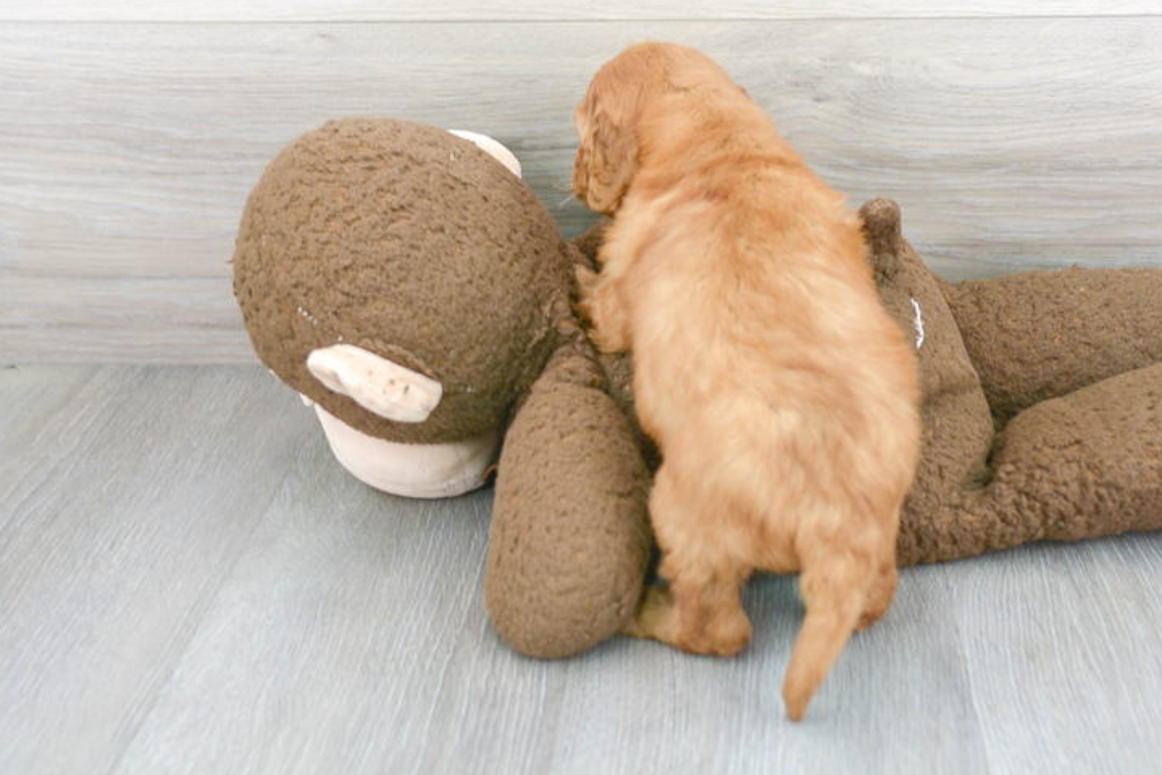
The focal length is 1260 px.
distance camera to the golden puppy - 24 inches
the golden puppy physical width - 5 inches
